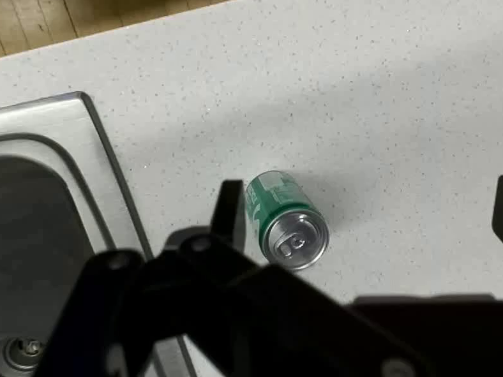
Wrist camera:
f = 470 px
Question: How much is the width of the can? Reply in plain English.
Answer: I'd estimate 52 millimeters.

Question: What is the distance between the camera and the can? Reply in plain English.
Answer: Approximately 364 millimeters.

